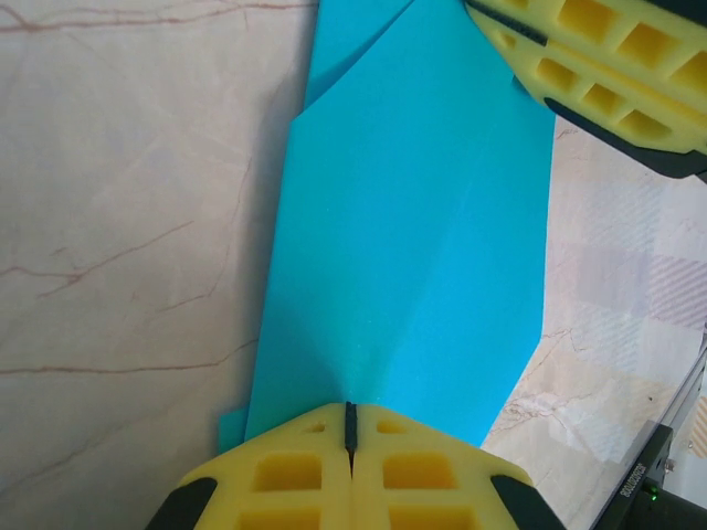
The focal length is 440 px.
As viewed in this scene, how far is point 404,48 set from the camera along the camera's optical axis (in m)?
0.08

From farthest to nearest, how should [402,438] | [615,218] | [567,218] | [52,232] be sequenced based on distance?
[615,218], [567,218], [402,438], [52,232]

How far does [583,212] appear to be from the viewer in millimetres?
170

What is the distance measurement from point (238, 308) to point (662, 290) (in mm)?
325

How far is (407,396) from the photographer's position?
0.10 m

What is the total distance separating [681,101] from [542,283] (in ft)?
0.23

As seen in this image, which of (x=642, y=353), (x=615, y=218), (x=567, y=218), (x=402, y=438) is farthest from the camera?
(x=642, y=353)

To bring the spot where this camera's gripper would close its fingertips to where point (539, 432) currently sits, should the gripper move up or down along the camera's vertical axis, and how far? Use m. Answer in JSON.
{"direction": "down", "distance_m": 0.035}

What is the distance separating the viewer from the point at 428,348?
106mm

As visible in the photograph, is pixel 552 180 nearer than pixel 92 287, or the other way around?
pixel 92 287

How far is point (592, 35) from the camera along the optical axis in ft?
0.27

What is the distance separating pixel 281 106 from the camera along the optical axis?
0.07 meters

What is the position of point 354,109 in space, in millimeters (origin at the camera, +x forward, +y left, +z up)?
(78, -1, 28)

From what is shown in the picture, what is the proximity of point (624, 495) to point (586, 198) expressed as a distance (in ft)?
0.86

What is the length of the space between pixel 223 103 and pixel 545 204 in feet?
0.35

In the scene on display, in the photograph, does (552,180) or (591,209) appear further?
(591,209)

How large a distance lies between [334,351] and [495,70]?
78 mm

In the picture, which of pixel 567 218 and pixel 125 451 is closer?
pixel 125 451

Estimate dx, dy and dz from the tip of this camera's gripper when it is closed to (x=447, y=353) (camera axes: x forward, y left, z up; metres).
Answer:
(0.020, -0.025, 0.012)

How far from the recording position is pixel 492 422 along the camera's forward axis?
0.14 meters

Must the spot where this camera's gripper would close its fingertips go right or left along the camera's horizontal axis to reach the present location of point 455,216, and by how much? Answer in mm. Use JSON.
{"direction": "right", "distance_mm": 25}

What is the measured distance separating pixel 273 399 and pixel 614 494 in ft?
1.13

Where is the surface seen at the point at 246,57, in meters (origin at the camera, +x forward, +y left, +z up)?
(0.066, 0.015, 0.032)

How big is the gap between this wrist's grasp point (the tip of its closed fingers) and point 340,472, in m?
0.03

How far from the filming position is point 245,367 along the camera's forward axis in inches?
2.98

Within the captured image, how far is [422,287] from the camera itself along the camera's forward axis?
10.0 centimetres

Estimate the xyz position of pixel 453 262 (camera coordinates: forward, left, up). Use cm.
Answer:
(10.6, -2.6, 0.1)
